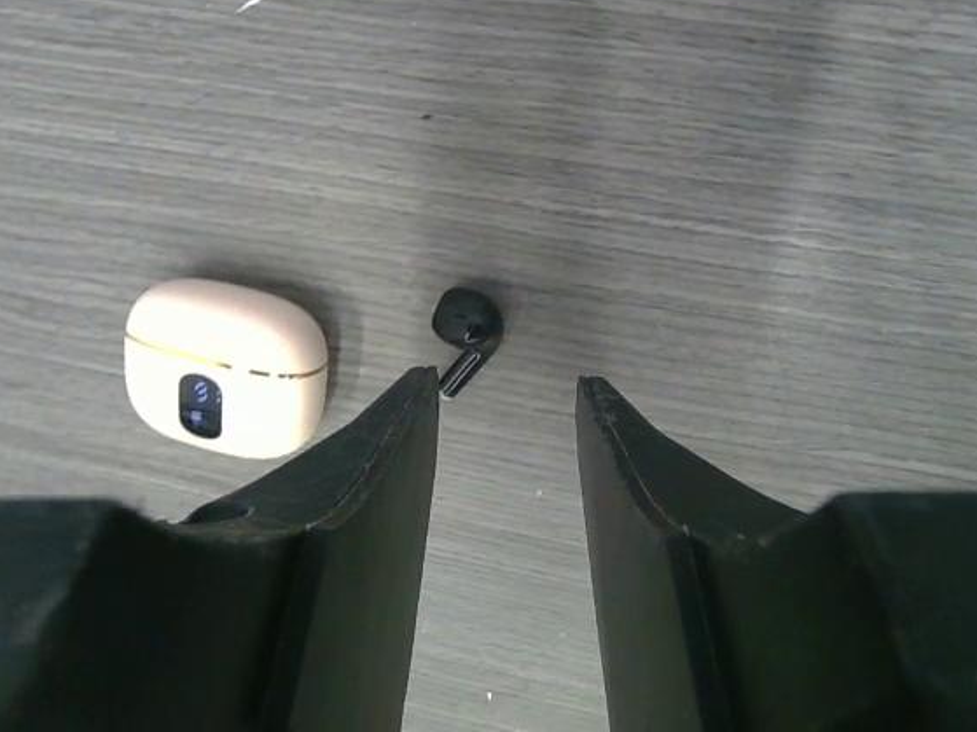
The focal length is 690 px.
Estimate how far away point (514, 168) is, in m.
0.17
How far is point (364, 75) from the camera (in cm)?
16.4
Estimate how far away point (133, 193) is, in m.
0.18
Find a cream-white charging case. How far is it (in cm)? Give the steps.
Position in the image: (224, 357)
Opposite edges: (125, 346), (325, 390)
Span in the image = sqrt((325 - 125)^2 + (390 - 346)^2) = 205 px
Real span: about 5.1 cm
Distance from the camera = focal length * real span / span in the image = 690 * 5.1 / 205 = 17.2 cm
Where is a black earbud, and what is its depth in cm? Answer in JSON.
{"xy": [465, 320], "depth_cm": 17.0}
